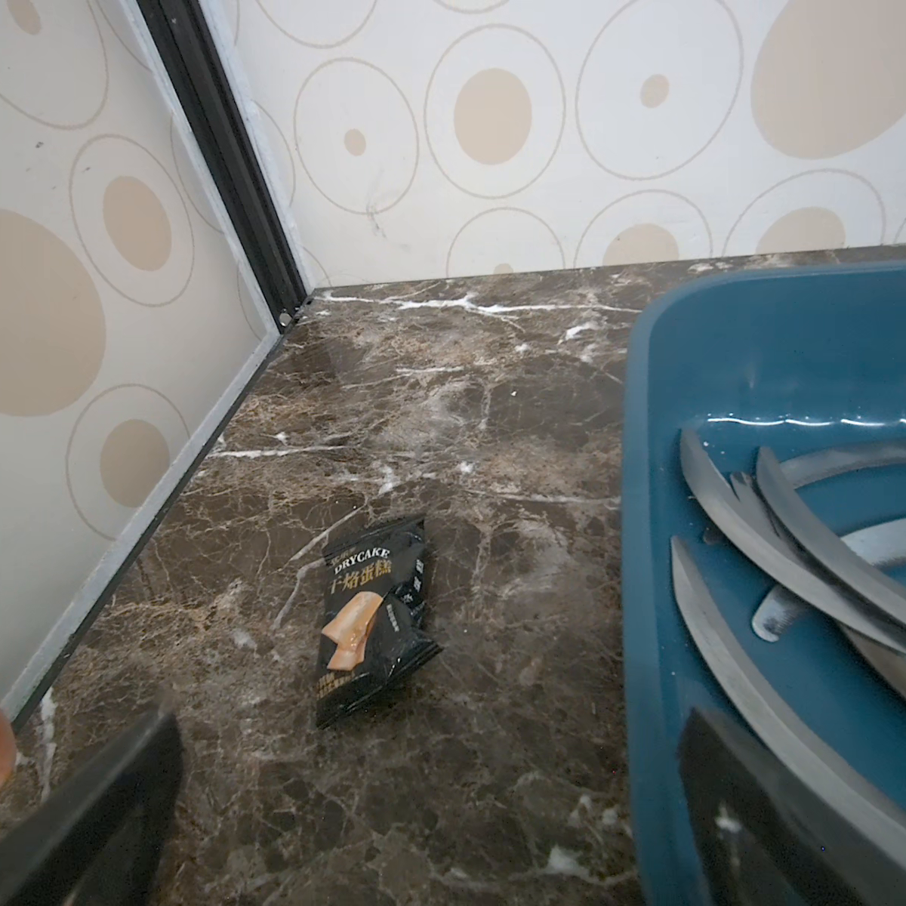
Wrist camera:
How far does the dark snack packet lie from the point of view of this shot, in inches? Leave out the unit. 7.4
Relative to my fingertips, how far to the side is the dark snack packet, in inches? left by 0.8
